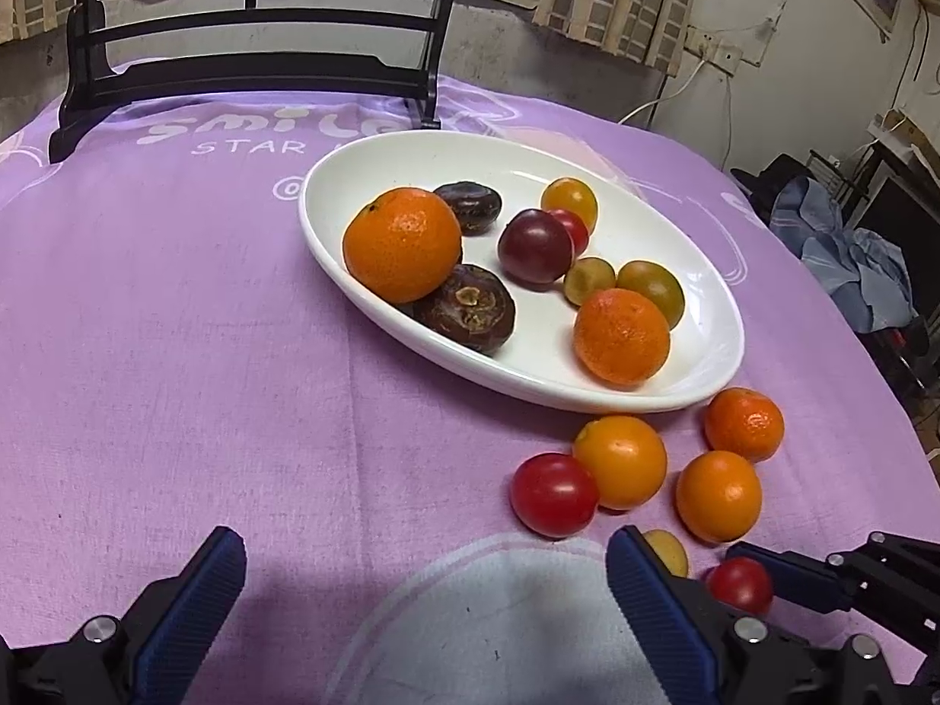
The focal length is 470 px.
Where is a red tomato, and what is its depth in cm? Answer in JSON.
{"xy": [552, 493], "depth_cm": 14.4}
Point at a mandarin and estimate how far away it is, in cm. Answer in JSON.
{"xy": [403, 242], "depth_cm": 15.6}
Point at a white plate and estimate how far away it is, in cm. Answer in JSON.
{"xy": [505, 170], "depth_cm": 31.0}
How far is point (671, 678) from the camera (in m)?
0.07
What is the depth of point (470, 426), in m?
0.18
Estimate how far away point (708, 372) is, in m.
0.20
